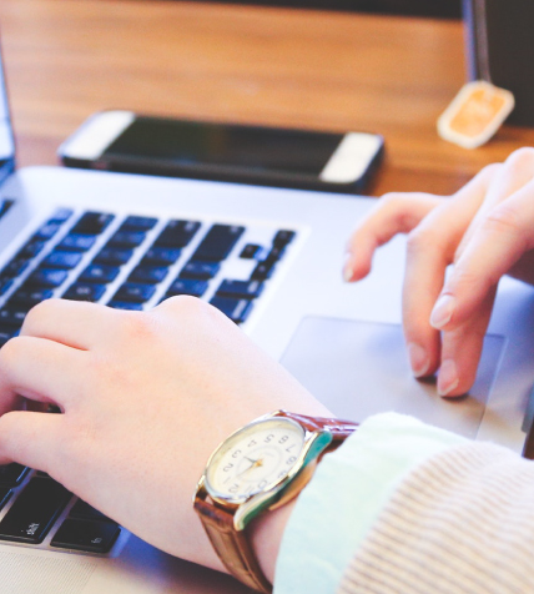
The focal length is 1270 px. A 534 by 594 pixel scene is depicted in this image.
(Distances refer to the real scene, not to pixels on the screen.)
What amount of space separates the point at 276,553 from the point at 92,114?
1.77 ft

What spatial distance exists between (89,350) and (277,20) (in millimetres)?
639

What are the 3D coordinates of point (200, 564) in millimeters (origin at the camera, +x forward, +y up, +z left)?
(492, -101, 26)

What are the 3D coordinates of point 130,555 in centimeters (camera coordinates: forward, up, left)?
(50, -10, 5)

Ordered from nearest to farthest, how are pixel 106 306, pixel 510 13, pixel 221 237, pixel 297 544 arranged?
pixel 297 544 → pixel 106 306 → pixel 221 237 → pixel 510 13

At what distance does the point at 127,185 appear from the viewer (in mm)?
805

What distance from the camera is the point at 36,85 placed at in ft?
3.23

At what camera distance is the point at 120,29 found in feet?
3.60

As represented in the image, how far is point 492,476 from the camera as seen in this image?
453mm

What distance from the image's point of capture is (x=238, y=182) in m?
0.82

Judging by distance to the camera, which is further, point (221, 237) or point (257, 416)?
point (221, 237)

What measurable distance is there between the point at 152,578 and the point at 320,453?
3.1 inches

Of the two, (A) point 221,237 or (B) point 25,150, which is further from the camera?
(B) point 25,150

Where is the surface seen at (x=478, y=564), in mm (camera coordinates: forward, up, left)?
(424, -86, -67)

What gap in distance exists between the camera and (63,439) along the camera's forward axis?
1.66 ft

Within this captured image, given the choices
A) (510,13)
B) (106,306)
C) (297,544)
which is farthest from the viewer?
(510,13)

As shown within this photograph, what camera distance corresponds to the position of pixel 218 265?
699 millimetres

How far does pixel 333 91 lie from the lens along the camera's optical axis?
0.98 meters

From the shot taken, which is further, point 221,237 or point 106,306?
point 221,237

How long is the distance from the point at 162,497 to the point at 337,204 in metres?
0.34

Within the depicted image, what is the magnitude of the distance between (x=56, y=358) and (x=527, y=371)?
228mm

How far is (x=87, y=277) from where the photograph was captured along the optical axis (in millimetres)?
679

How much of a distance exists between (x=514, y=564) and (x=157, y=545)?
0.45ft
